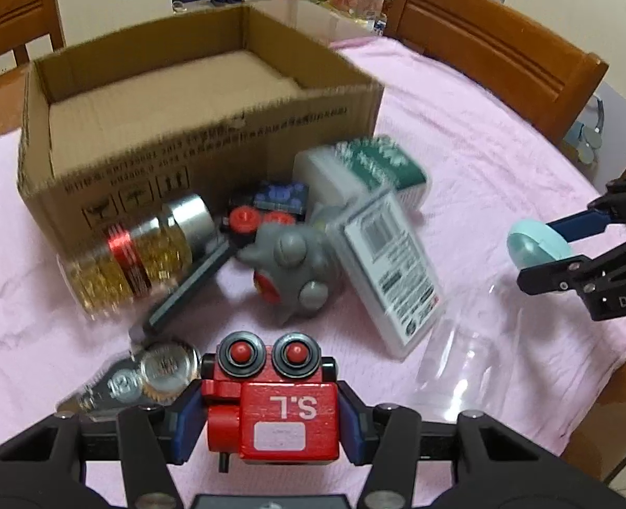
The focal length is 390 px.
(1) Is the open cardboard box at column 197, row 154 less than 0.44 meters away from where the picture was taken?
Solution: yes
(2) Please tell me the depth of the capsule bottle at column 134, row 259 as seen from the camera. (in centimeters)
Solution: ~19.4 centimeters
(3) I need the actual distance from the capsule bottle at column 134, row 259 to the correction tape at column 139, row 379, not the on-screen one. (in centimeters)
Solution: ~6.5 centimeters
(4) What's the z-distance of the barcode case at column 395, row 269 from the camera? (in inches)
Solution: ~8.5 inches
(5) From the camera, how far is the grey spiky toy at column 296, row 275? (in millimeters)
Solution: ~203 millimeters
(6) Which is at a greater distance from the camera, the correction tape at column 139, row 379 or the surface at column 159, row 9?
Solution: the surface at column 159, row 9
